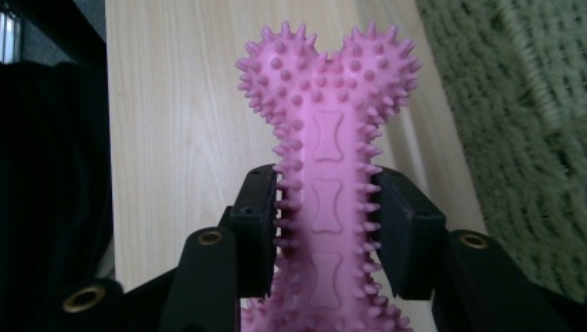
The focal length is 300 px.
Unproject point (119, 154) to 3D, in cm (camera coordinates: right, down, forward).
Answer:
(-13.0, -0.9, 22.4)

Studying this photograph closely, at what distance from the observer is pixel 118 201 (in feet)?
0.71

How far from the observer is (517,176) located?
14.5 centimetres

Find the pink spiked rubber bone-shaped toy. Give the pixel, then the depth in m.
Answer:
[326,201], 0.074 m

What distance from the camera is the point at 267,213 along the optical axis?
0.07m

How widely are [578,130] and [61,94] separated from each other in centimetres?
42.0

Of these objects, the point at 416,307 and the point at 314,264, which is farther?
the point at 416,307

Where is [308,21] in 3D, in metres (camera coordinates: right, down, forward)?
(0.011, -0.109, 0.227)

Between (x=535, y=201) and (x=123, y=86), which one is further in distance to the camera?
(x=123, y=86)

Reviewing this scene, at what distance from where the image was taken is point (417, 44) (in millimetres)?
211

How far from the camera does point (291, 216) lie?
0.08 meters

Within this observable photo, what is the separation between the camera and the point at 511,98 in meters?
0.14

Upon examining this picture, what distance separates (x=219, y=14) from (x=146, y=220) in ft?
0.55

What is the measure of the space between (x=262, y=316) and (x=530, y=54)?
0.15 meters

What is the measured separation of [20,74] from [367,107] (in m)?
0.42

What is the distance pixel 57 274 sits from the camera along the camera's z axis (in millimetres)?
265

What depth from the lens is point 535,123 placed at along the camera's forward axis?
129 millimetres

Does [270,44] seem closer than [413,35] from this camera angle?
Yes
